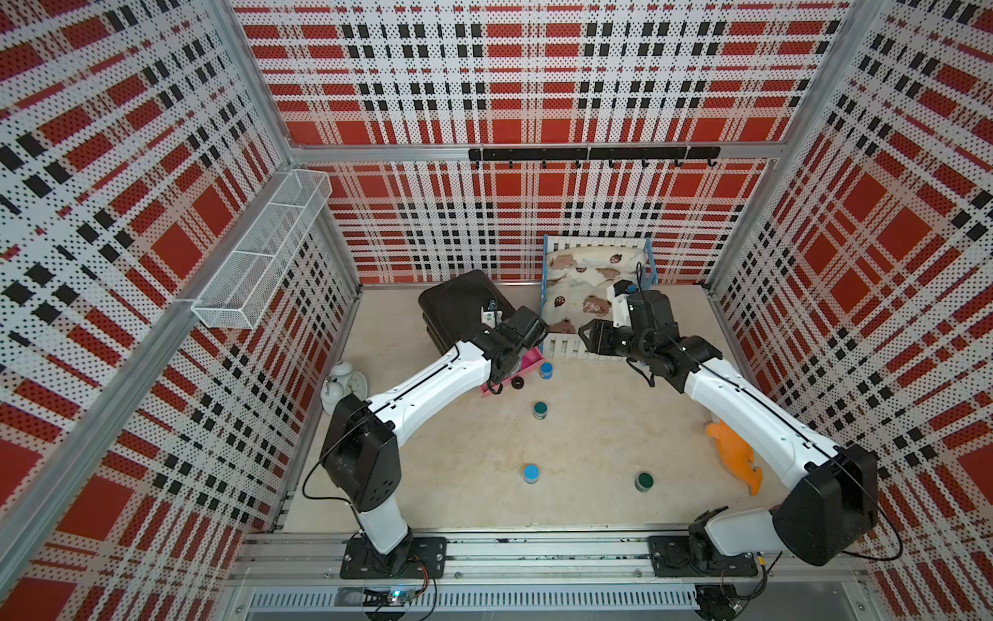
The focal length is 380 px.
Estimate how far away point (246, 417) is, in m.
0.789
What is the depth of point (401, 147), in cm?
91.4
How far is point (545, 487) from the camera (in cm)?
84.7
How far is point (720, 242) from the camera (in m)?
1.146
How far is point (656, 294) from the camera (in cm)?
62.4
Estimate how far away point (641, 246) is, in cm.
105.8
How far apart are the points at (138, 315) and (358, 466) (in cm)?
43.4
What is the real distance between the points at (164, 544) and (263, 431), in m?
0.257
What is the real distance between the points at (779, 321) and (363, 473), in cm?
101.4
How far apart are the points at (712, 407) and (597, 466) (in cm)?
41.3
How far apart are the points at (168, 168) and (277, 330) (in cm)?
38.7
